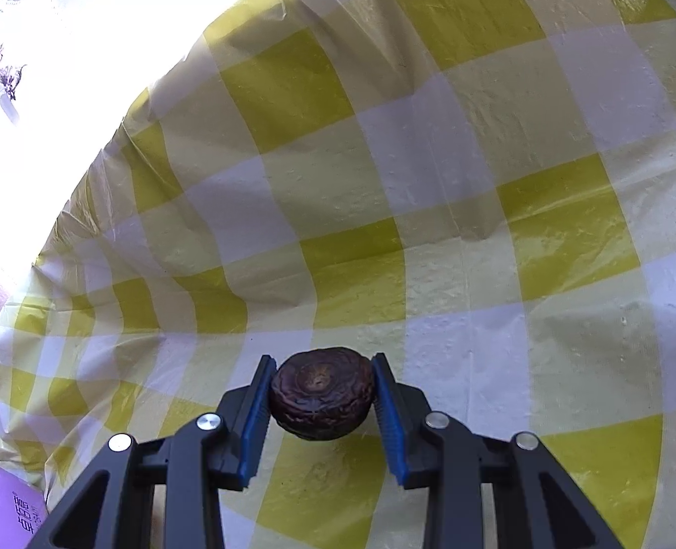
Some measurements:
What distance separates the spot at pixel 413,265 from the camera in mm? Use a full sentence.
The estimated depth of the spot at pixel 413,265 from the camera is 153mm.
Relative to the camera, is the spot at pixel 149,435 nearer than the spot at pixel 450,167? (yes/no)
No
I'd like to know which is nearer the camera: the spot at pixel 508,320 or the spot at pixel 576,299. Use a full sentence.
In the depth comparison of the spot at pixel 508,320 and the spot at pixel 576,299, the closer one is the spot at pixel 576,299.
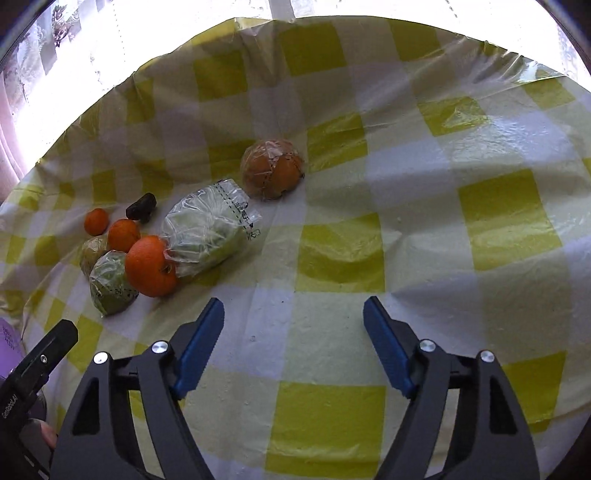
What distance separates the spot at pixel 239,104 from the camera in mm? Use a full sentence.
The estimated depth of the spot at pixel 239,104 from the camera is 205mm.
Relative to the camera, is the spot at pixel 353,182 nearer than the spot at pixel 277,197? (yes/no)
Yes
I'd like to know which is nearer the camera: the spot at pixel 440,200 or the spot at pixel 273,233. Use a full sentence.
In the depth comparison of the spot at pixel 440,200 and the spot at pixel 273,233, the closer one is the spot at pixel 440,200.
